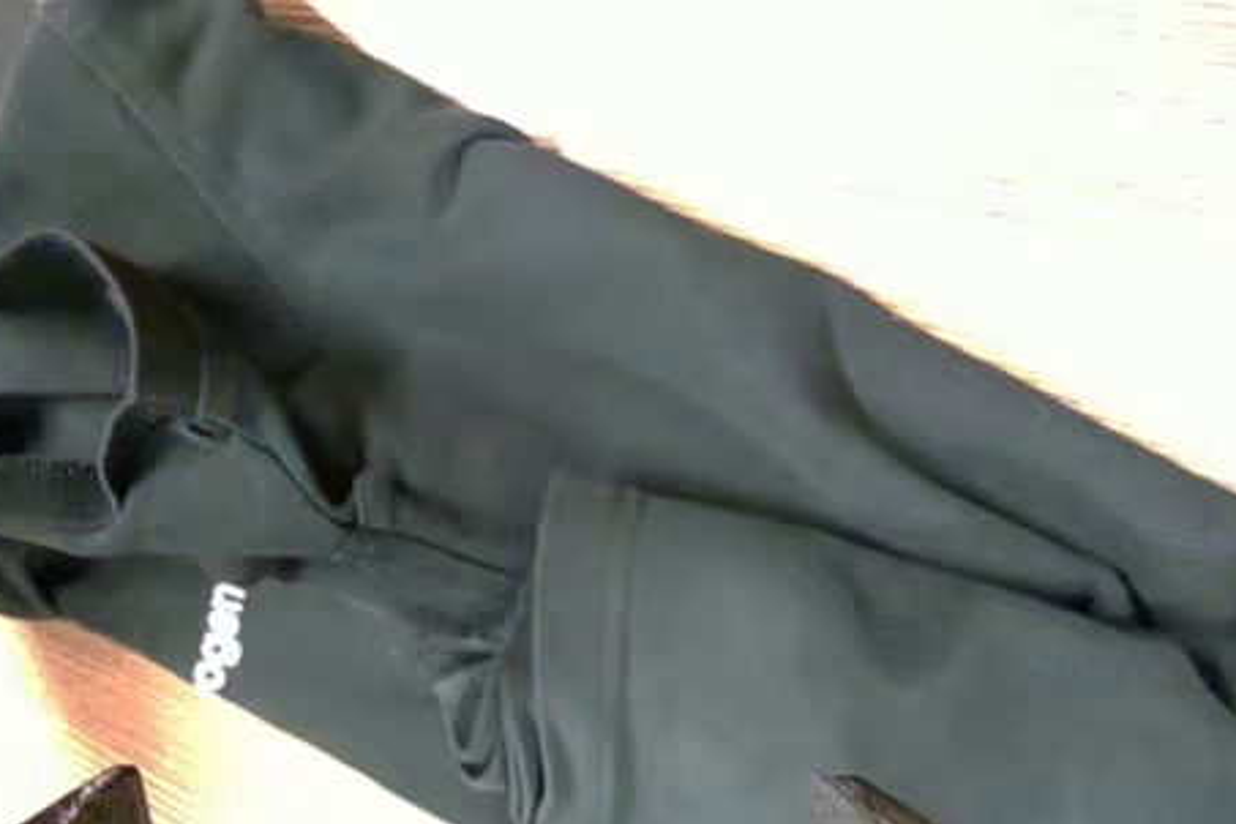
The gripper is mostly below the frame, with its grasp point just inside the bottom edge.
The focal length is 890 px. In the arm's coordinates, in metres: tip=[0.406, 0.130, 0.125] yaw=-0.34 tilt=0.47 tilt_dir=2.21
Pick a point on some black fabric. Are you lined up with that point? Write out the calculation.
Black fabric: pixel (672, 547)
Where the gripper would land: (680, 585)
Offset right in the image ≈ -0.003 m
Offset up in the image ≈ 0.008 m
Image right, in the arm's axes = (cos(yaw), sin(yaw)) = (cos(-0.34), sin(-0.34)) = (0.943, -0.333)
Image up, in the arm's axes = (-sin(yaw), cos(yaw)) = (0.333, 0.943)
Move = offset right * image right + offset up * image up = -0.003 * (0.943, -0.333) + 0.008 * (0.333, 0.943) = (0.000, 0.009) m
Goal = tip + move = (0.406, 0.130) + (0.000, 0.009) = (0.406, 0.139) m
Distance to move = sqrt(0.000^2 + 0.009^2) = 0.009 m
Lined up (within 0.02 m)? 0.009 < 0.02, so yes
